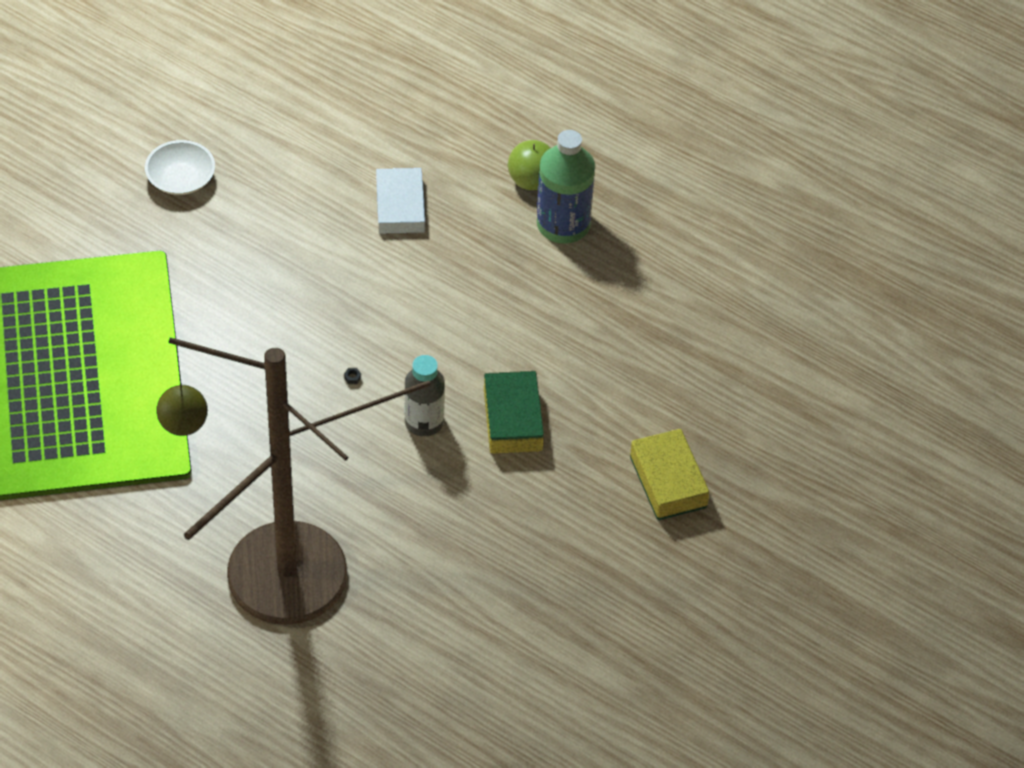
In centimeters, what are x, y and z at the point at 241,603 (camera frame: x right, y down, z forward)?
(-31.3, 25.4, 316.8)

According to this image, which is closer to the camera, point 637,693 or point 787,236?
point 637,693

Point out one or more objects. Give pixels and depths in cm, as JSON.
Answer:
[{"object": "bottle", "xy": [565, 190], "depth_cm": 344.4}, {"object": "box", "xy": [400, 200], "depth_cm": 353.2}]

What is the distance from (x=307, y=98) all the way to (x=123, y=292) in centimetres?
41.0

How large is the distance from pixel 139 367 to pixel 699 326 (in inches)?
27.65

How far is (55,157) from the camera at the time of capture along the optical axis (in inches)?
141.15

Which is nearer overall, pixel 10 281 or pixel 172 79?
pixel 10 281

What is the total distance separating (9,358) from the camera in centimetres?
336.8

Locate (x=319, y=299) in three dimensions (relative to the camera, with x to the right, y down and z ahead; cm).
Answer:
(-24.3, -10.7, 345.7)

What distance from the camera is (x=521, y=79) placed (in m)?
3.698

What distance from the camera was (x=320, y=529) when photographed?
3.231m

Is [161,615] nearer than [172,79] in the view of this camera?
Yes

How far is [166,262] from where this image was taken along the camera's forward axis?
347.0 centimetres

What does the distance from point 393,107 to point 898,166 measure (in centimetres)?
67.6

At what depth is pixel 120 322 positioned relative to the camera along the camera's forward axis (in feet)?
11.185

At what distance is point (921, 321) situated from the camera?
346.9cm

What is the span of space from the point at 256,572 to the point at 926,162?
3.561 ft

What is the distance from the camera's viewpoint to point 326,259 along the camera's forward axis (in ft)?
11.473
